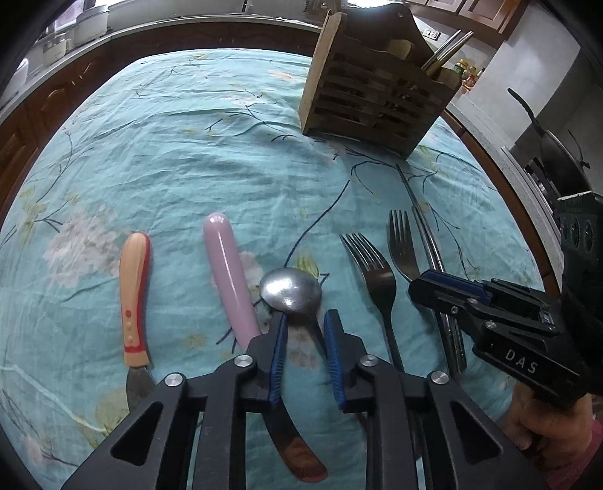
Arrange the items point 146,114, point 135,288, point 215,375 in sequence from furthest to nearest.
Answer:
point 146,114 → point 135,288 → point 215,375

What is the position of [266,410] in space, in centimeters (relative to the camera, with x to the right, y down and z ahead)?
(-1.1, 5.0, 6.7)

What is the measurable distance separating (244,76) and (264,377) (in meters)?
0.384

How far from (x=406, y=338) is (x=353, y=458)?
0.282 feet

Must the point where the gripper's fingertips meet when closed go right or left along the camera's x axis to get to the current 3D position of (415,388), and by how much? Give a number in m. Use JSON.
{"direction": "right", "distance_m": 0.040}

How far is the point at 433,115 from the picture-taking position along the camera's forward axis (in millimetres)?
199

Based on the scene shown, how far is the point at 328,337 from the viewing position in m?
0.105

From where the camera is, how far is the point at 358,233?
0.171 m

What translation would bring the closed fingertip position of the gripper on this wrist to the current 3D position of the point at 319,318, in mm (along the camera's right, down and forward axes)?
(13, 0, 6)

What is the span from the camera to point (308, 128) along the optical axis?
221 mm

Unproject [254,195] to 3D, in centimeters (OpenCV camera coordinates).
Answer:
(-3.2, -4.4, 16.5)

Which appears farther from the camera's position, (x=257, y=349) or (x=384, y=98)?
(x=384, y=98)

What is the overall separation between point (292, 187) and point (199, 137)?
0.326 feet

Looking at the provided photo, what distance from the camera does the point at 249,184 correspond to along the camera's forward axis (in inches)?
6.63

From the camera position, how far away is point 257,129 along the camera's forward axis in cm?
20.4

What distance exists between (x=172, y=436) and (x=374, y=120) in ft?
0.934

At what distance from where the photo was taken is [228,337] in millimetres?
119

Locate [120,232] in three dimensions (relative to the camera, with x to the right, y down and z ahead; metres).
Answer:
(-0.118, -0.017, 0.125)

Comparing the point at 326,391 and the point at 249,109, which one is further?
the point at 249,109

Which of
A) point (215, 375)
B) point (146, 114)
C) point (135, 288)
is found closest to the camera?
point (215, 375)

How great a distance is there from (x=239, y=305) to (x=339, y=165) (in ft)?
0.505

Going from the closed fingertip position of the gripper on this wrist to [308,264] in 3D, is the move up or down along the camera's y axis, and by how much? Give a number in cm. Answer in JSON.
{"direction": "up", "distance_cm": 3.1}

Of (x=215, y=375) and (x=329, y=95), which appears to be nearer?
(x=215, y=375)

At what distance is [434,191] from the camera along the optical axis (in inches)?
9.27

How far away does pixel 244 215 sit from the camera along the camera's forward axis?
0.509ft

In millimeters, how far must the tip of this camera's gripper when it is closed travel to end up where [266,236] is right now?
57

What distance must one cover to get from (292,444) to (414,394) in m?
0.077
